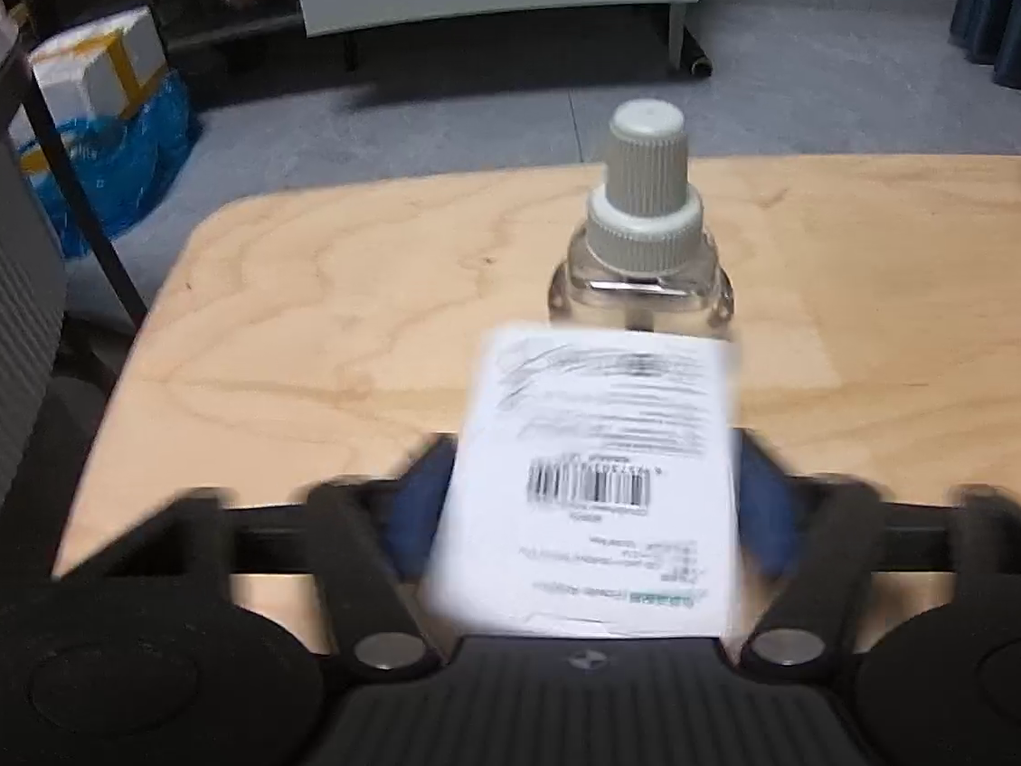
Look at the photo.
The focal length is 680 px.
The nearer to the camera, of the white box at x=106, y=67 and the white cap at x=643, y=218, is the white cap.
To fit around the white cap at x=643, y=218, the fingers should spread 2 cm.
